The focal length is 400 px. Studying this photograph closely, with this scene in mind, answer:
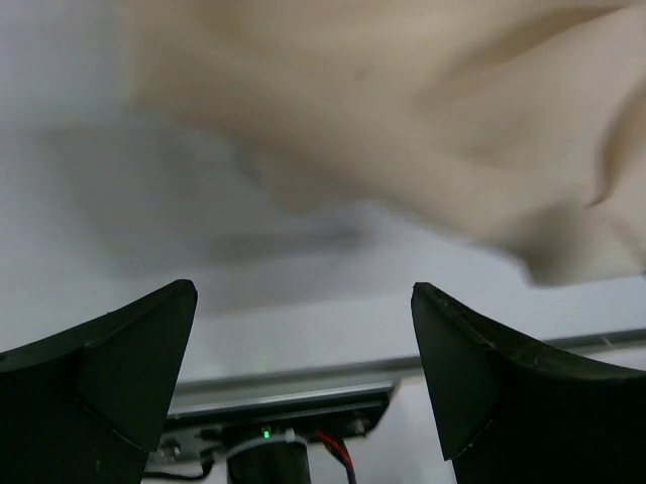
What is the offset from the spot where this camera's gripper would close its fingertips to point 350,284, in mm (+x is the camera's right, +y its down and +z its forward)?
(23, 3, 54)

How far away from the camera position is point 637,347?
0.33 meters

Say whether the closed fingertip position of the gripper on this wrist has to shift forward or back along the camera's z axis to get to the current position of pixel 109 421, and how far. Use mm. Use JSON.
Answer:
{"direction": "back", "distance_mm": 58}

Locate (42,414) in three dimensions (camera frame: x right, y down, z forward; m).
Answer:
(-0.049, 0.030, 0.070)

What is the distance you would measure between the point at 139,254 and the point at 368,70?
0.12 meters

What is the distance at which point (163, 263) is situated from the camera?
0.17 metres

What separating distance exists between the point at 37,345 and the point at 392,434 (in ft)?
1.20

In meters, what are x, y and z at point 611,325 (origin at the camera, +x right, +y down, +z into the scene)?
(0.225, 0.060, 0.298)

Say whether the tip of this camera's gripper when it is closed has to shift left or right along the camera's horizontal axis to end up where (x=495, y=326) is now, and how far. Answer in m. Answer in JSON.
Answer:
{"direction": "right", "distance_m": 0.050}

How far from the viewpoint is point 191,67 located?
0.375 feet

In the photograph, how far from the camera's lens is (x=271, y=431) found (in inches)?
11.55

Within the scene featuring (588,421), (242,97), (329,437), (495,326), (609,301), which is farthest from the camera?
(329,437)

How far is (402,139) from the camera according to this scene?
0.14 metres

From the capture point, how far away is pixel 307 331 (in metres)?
0.23

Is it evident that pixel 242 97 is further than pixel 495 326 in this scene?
Yes

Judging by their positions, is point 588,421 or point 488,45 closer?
point 588,421

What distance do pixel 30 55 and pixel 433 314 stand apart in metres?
0.14

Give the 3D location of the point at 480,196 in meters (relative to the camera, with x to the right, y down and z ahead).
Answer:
(0.073, -0.022, 0.173)

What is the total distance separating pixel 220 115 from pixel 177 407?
0.22 metres

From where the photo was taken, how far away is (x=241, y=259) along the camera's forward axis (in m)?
0.18

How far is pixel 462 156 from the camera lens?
6.10 inches

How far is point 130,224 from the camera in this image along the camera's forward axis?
0.499 feet

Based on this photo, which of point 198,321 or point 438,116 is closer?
point 438,116

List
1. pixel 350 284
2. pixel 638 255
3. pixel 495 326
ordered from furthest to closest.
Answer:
pixel 638 255 → pixel 350 284 → pixel 495 326

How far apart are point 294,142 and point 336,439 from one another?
0.965 feet

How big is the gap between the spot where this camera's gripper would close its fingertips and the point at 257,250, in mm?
35

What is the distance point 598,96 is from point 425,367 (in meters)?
0.12
